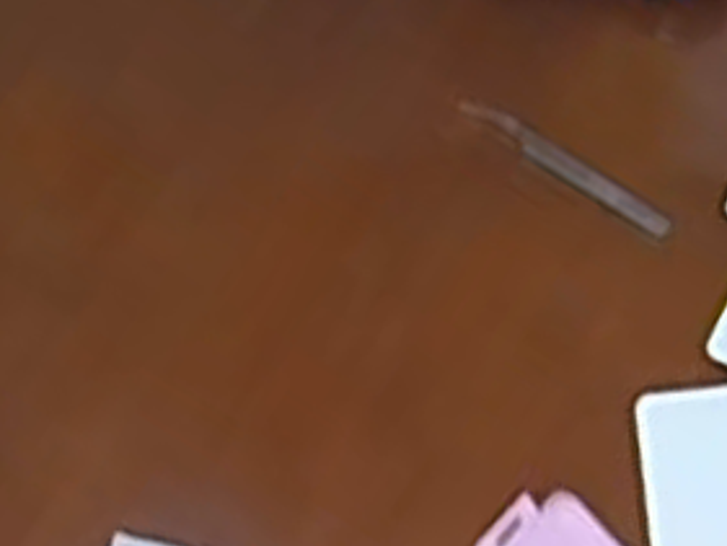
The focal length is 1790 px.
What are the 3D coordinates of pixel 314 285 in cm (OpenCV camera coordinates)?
(-2.2, 0.6, 84.3)

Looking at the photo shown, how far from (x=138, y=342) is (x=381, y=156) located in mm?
149

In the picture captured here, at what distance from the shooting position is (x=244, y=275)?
0.849 meters

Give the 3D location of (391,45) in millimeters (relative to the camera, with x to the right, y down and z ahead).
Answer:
(15, -116, 930)

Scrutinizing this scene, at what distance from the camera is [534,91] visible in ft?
2.952

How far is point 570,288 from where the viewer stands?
0.825 metres

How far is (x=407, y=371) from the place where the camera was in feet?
2.681

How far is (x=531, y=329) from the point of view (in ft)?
2.679

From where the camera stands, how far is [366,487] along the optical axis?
31.31 inches

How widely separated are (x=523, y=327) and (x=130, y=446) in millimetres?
183

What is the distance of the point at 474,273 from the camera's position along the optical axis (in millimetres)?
839

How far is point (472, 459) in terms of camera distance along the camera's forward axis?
31.15 inches

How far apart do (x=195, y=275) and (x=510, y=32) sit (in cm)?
21.3

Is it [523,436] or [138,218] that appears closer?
[523,436]

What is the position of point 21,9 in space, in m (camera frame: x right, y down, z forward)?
(-0.174, -0.136, 0.982)

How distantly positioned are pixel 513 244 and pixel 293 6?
0.191m

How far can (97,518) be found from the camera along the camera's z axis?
2.675 ft

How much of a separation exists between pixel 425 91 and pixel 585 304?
0.157m

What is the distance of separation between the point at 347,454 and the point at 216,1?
270 millimetres
